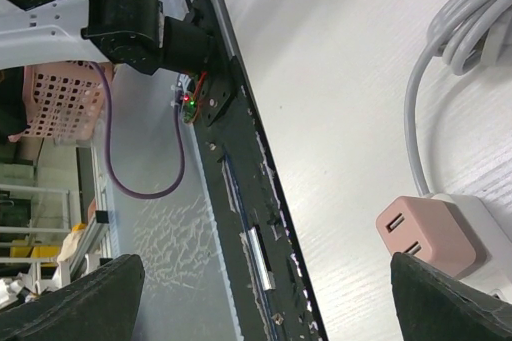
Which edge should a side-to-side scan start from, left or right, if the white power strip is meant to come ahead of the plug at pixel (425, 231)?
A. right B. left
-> A.
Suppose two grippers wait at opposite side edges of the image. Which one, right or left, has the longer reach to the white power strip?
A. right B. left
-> B.
